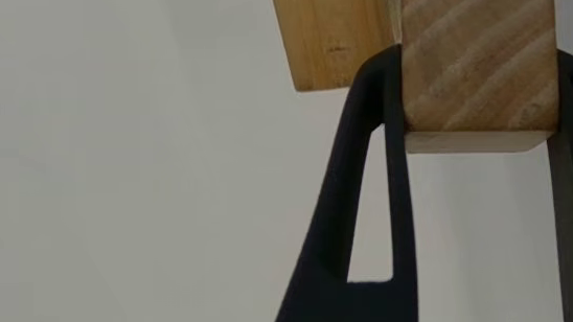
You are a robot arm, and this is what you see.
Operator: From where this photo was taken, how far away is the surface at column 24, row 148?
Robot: approx. 29.2 cm
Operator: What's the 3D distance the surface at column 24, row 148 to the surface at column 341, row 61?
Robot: approx. 15.3 cm
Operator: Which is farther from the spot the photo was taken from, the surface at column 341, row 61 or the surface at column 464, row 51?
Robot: the surface at column 341, row 61
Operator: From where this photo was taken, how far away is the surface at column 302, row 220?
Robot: approx. 27.8 cm
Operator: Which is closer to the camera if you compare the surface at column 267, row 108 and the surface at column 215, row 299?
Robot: the surface at column 267, row 108
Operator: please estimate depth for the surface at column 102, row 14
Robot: approx. 25.2 cm
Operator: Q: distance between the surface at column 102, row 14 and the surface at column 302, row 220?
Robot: approx. 10.7 cm
